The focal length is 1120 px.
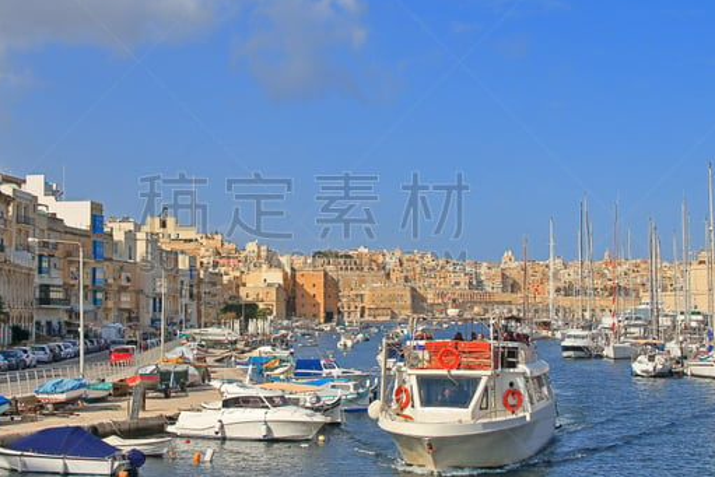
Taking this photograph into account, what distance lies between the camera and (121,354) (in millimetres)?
69502

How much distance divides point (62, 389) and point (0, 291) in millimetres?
36835

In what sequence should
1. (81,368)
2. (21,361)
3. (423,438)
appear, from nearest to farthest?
1. (423,438)
2. (81,368)
3. (21,361)

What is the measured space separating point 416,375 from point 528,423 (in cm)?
385

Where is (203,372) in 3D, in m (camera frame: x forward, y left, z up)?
(66.66, 9.21, -8.04)

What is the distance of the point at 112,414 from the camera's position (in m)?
43.6

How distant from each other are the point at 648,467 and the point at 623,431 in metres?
9.76

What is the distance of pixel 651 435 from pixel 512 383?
14.1 meters

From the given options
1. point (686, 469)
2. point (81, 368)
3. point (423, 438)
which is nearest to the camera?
point (423, 438)

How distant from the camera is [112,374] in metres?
59.9

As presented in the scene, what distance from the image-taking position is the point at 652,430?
4888 centimetres

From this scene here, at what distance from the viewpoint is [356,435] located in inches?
1764

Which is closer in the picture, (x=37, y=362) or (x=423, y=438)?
(x=423, y=438)

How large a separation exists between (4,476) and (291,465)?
9.51m

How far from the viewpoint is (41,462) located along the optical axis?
32.3 metres

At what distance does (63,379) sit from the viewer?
44723mm

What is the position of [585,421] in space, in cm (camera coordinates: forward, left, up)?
(5091, -1022, -823)

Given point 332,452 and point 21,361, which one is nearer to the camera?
point 332,452

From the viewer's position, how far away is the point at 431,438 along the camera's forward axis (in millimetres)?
32210

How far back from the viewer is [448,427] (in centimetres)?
3223

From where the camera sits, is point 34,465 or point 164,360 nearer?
point 34,465

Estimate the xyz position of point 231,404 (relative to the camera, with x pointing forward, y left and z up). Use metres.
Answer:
(43.70, 4.93, -6.52)

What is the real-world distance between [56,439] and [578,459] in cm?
1782
